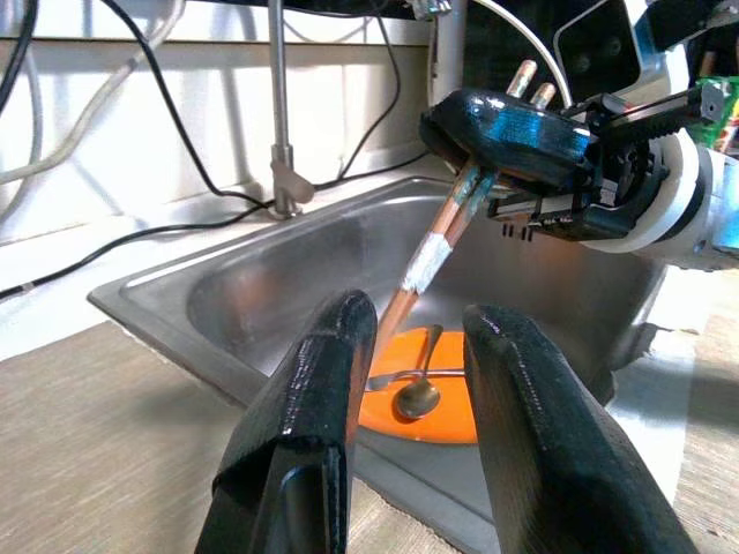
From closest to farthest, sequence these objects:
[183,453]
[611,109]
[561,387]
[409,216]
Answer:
[561,387]
[611,109]
[183,453]
[409,216]

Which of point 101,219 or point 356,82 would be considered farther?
point 356,82

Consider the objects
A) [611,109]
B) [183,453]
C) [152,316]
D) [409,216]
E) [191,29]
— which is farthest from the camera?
[409,216]

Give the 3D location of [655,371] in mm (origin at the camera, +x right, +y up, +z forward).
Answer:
(192, -61, 310)

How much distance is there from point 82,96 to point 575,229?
43.7cm

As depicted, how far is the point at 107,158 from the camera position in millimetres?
460

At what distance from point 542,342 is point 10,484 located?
0.905 ft

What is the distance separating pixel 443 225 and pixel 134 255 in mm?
402

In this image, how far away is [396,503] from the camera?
220mm

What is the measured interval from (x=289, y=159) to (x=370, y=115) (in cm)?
24.3

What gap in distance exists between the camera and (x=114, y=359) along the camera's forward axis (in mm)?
327

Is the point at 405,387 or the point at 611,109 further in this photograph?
the point at 405,387

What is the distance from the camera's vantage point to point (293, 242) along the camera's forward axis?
21.78 inches

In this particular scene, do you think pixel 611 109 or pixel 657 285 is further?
pixel 657 285

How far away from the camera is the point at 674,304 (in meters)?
0.39

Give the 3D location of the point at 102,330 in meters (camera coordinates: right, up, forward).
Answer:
(-0.211, -0.039, 0.360)

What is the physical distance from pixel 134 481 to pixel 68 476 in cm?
3.6

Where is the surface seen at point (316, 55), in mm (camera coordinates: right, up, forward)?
(-75, 309, 628)

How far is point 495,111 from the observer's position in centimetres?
18.0

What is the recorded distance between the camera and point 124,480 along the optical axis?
0.768ft

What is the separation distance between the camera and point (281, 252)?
1.774 ft

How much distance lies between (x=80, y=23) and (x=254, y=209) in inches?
10.29

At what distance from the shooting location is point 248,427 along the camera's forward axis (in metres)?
0.06
